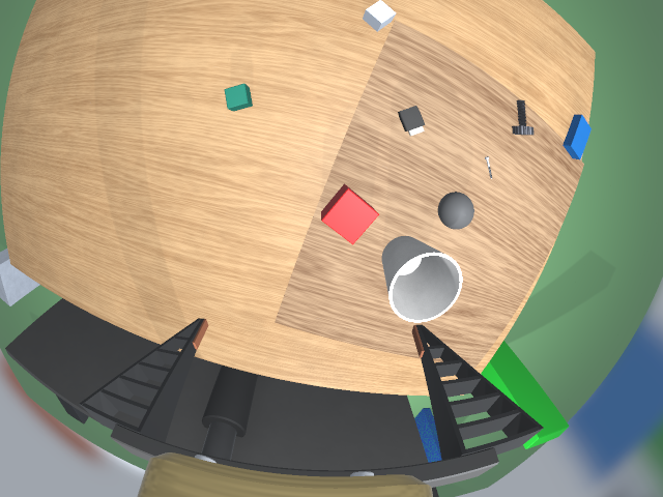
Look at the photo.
Query: I'd like the distance from the camera to the cube at pixel column 348, row 214.
Options: 247 mm | 1021 mm | 396 mm | 636 mm
Result: 247 mm
Query: Roughly how far is the cube at pixel column 348, row 214 from the cup at pixel column 420, row 280 in the actual scene?
Options: 528 mm | 1108 mm | 120 mm | 251 mm
Result: 120 mm
Query: How far does the camera sit from the ball at pixel column 456, row 210?
Options: 500 mm | 250 mm
Result: 250 mm
Query: Measure how much further back the cup at pixel column 420, row 280 is relative to the plug at pixel column 411, row 120.
Options: 184 mm | 76 mm | 118 mm | 49 mm
Result: 49 mm
Query: 600 mm: is the surface at column 250, row 293 farther than that from the camera?
Options: No | Yes
Result: No
Query: What's the z-distance of the block at pixel column 577, row 137 from the camera?
Options: 128 mm | 447 mm | 239 mm
Result: 239 mm
Query: How far off is the bolt at pixel column 522, row 121 from whoever took this picture?
Options: 470 mm | 166 mm | 235 mm | 333 mm
Result: 235 mm
